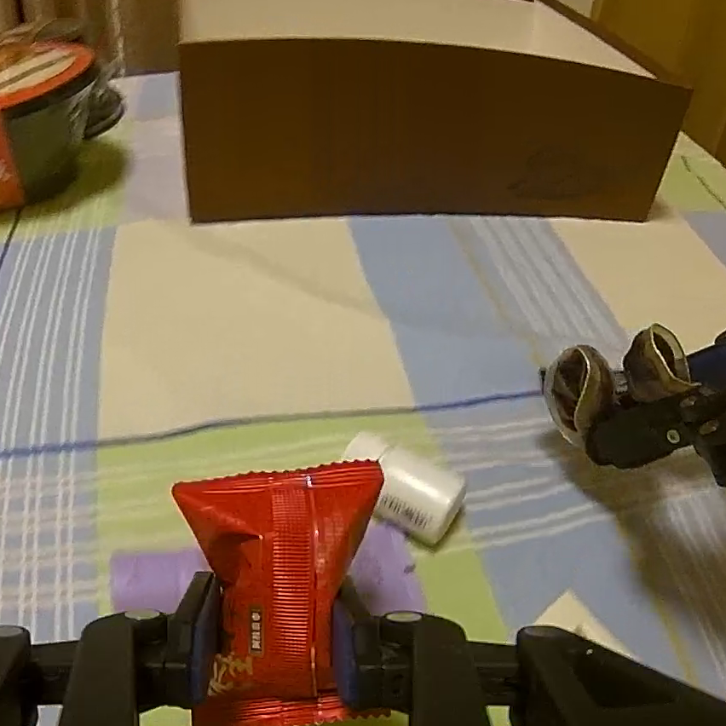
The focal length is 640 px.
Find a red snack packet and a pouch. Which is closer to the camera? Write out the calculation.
Red snack packet: at (281, 564), depth ≈ 13.9 cm
Pouch: at (590, 390), depth ≈ 21.2 cm
Compare the depths: 13.9 < 21.2
Closer: red snack packet
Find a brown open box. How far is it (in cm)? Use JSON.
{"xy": [426, 112], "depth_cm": 33.0}
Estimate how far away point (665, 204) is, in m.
0.43
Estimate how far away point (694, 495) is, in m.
0.25
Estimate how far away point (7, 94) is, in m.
0.32
